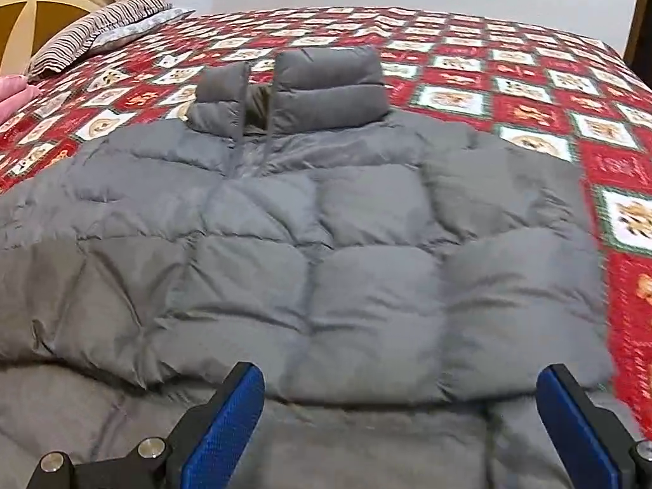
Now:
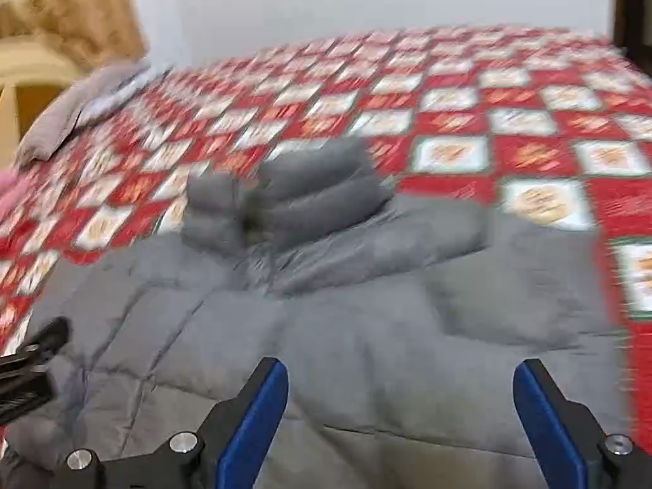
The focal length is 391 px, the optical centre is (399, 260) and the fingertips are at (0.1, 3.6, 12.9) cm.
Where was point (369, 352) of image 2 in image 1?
[350, 217]
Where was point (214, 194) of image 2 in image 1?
[224, 81]
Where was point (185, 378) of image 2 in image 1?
[158, 227]
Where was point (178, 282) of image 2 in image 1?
[171, 155]
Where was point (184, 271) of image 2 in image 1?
[180, 147]
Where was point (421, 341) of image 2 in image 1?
[404, 217]
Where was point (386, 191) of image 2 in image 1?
[388, 106]
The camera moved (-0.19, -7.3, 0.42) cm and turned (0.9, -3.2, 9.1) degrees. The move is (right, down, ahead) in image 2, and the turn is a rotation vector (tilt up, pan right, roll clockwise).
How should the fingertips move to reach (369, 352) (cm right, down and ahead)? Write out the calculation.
Match in image 1: (350, 217)
Lens distortion: small
Corrected for the turn = (350, 217) rotated by (-0.9, 3.2, -9.1) degrees = (366, 230)
Disparity in y = 230 - 352 = -122 px
Pixels from centre = 230 - 260 = -30 px
Depth = (focal length * move down - pixels from centre * move ahead) / disparity = (391 * (-7.3) - (-30) * 0.42) / (-122) = (-2854.3 - (-12.6)) / (-122) = -2841.7 / (-122) = 23.3 cm
Right of the camera = (x - centre x) * depth / focal length = (369 - 399) * 23.3 / 391 = -1.8 cm
Down from the camera = (y - centre y) * depth / focal length = (352 - 260) * 23.3 / 391 = 5.5 cm
From the fingertips = (right, down, depth) - fingertips = (-1.8, 5.5, 23.3) - (0.1, 3.6, 12.9) = (-1.9, 1.9, 10.4) cm
Between the fingers? no
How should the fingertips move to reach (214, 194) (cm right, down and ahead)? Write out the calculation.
Match in image 1: (224, 81)
Lens distortion: too large to triangulate
Depth: about 30.3 cm
Right of the camera: about -15.8 cm
Down from the camera: about -5.7 cm
From the fingertips = (right, down, depth) - fingertips = (-15.8, -5.7, 30.3) - (0.1, 3.6, 12.9) = (-15.9, -9.3, 17.4) cm
Between the fingers? no
